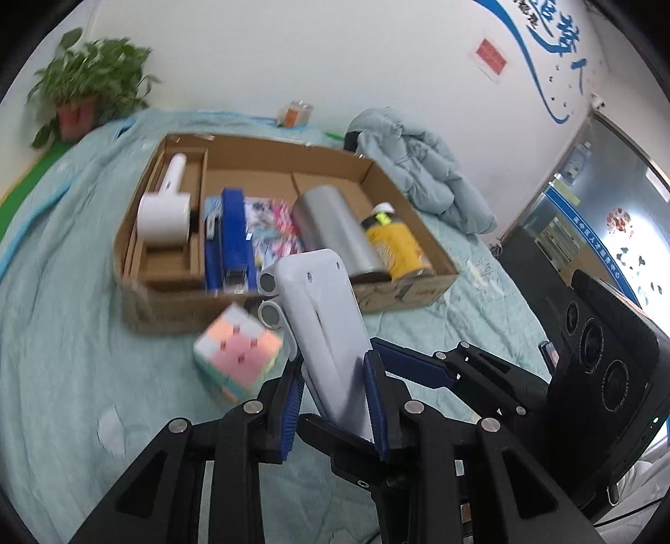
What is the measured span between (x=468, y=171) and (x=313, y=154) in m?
1.406

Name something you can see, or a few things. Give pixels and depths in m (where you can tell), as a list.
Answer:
- pastel puzzle cube [237, 354]: 0.205 m
- colourful booklet [272, 226]: 0.345 m
- silver cylinder [335, 232]: 0.321 m
- yellow can [396, 245]: 0.348 m
- potted plant [84, 92]
- crumpled pale-blue jacket [423, 172]: 0.625 m

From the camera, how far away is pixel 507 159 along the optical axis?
55.94 inches

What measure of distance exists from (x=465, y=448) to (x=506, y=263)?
2.975 m

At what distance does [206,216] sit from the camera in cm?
30.6

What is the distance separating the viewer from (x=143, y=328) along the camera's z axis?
0.214m

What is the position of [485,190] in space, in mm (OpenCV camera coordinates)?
(1172, -777, 1649)

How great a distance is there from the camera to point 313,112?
871 mm

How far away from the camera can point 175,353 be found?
230 mm

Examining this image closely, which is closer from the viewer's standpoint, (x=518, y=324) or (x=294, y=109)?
(x=518, y=324)

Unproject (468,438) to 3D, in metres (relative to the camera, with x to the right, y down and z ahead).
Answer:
(0.044, 0.049, 0.067)

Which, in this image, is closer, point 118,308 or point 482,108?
point 118,308

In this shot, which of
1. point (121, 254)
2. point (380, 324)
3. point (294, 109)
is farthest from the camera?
point (294, 109)

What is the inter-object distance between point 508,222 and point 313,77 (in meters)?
2.372

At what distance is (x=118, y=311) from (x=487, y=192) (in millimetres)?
2207

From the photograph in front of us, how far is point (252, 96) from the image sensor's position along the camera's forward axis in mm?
728

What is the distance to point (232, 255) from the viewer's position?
0.786ft

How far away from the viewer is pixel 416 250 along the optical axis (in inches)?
13.72
